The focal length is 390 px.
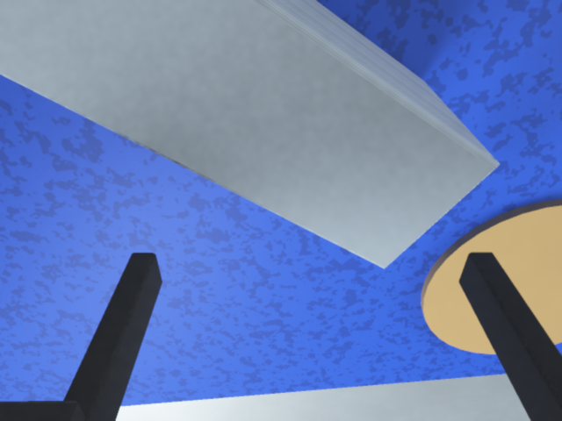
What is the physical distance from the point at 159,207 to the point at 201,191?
1.9cm

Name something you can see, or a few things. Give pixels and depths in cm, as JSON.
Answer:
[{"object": "coaster", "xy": [522, 259], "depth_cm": 16.9}, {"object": "block", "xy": [258, 107], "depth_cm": 7.3}]

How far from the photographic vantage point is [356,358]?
0.218 m

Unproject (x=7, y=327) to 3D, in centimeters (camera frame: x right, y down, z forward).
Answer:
(-13.8, 5.9, 19.9)

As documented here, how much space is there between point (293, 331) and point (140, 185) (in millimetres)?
108

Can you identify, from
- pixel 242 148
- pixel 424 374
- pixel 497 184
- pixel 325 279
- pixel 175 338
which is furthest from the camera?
pixel 424 374

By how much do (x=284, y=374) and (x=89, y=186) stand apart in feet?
0.489

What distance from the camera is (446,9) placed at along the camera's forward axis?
11.5cm

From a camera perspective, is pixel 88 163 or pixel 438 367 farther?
pixel 438 367

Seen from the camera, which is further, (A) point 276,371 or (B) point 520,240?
(A) point 276,371

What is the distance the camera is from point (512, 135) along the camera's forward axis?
13.9 cm

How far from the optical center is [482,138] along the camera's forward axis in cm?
13.9

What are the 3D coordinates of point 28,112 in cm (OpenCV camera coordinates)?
(-8.5, -3.3, 13.2)

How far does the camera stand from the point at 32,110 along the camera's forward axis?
0.432 feet

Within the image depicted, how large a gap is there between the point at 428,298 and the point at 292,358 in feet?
0.267

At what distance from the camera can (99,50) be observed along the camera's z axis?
0.220 feet

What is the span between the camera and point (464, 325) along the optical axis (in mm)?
195

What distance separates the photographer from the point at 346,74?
0.070 m
